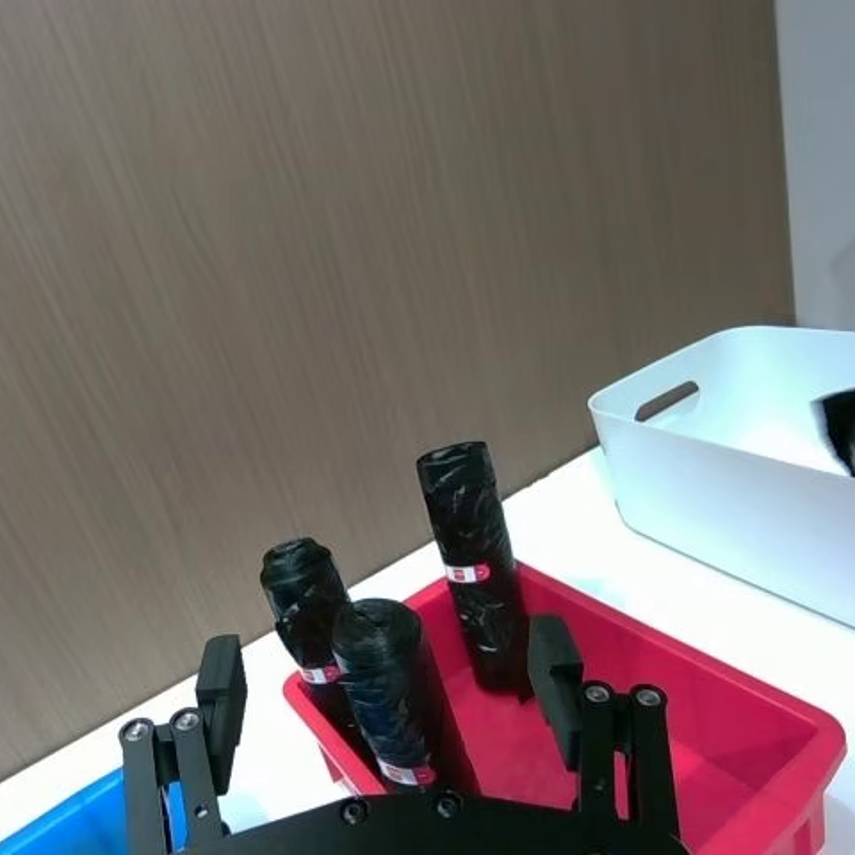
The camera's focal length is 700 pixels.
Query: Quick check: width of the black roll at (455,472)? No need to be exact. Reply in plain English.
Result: Best guess: 0.04 m.
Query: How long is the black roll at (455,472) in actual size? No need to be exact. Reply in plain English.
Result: 0.16 m end to end.
